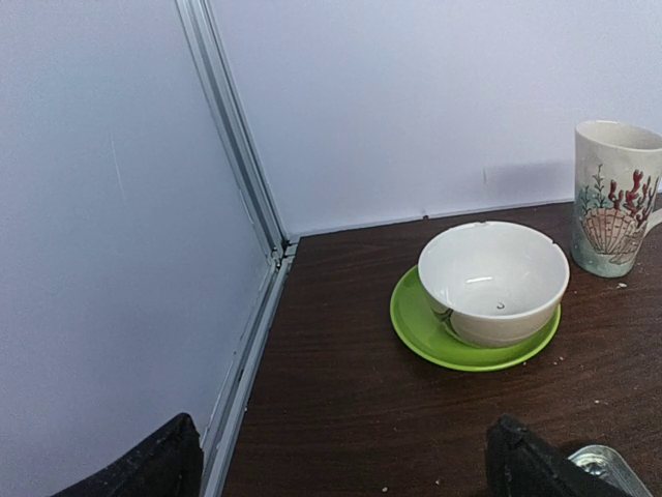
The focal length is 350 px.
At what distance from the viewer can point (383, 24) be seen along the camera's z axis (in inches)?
13.86

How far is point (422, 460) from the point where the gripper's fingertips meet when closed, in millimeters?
145

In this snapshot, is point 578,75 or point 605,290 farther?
point 578,75

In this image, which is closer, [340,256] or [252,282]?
[340,256]

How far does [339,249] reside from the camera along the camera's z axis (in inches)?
17.33

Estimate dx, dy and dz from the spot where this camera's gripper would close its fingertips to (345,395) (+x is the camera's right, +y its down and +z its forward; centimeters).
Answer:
(0.4, 5.5, 16.8)

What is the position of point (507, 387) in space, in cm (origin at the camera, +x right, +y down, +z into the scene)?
(12.5, 9.6, 22.8)

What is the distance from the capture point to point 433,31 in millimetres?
349

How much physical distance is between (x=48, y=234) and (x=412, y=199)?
0.43m

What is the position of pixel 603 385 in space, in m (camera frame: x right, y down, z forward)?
(0.199, 0.096, 0.199)

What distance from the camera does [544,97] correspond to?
1.215 ft

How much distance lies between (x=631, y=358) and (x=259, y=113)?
49.4 centimetres

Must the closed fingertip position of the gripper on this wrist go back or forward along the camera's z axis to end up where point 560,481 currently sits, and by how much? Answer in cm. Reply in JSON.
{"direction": "back", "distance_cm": 3.9}

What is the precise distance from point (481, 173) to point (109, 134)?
0.44 m

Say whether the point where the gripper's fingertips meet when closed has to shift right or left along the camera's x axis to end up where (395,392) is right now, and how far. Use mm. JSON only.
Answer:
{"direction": "right", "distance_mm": 42}

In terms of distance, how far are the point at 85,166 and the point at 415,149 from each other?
1.240 ft

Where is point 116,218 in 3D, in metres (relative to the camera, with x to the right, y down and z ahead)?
(-0.174, -0.031, 0.232)

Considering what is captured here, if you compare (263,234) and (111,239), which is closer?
(111,239)

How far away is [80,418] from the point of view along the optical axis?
0.16m

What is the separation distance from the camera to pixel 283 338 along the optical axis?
0.33 m

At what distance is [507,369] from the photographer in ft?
0.79

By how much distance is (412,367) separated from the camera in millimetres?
268

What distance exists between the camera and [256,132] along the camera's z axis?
444mm

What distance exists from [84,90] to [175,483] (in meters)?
0.27

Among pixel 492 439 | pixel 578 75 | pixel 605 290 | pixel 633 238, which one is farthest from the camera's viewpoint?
pixel 578 75

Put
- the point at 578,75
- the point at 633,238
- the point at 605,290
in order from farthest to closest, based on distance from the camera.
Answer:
the point at 578,75 → the point at 605,290 → the point at 633,238

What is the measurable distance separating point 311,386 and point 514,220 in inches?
12.97
